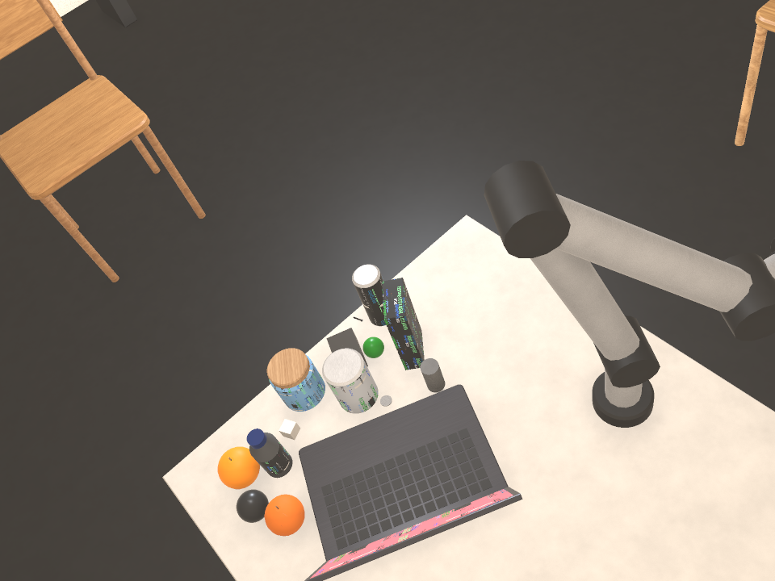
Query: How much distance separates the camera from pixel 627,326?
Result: roughly 3.3 feet
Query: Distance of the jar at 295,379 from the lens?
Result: roughly 4.1 feet
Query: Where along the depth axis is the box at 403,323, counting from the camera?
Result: roughly 4.0 feet
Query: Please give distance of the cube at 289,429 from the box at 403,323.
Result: roughly 0.9 feet
